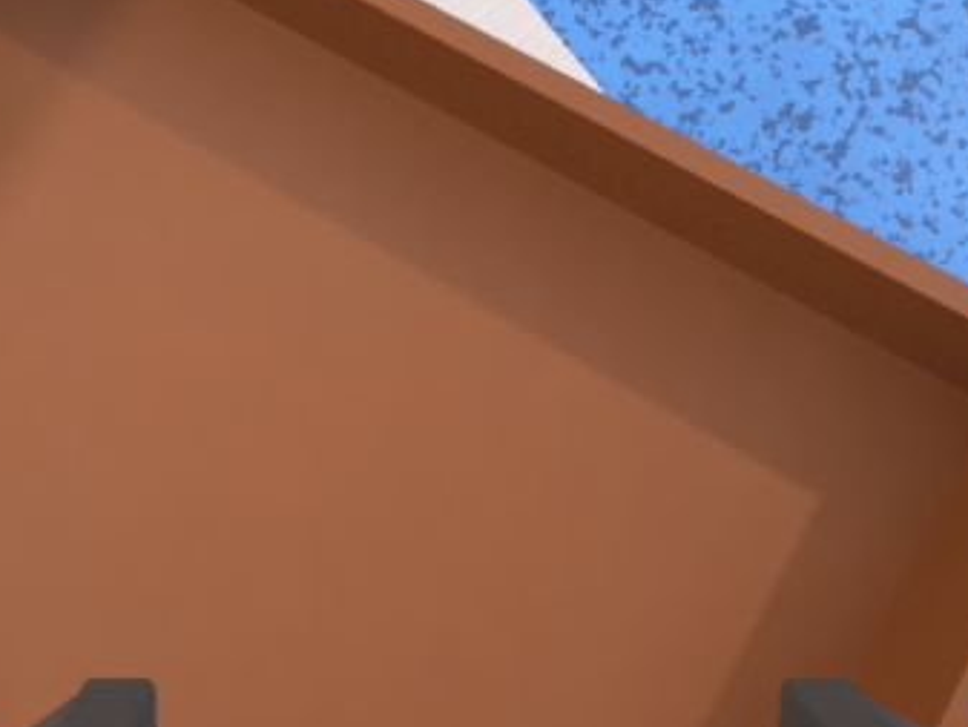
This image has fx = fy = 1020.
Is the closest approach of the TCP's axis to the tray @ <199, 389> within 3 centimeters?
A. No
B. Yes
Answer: A. No
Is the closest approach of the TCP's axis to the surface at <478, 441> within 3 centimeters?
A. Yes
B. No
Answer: A. Yes
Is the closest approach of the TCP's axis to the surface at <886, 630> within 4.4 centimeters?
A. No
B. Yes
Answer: A. No
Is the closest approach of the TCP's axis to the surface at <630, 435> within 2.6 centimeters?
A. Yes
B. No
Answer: B. No
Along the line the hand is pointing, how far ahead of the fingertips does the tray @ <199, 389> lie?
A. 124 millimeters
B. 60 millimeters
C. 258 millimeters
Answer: A. 124 millimeters
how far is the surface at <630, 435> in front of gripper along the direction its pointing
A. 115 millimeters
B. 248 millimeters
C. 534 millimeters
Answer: A. 115 millimeters
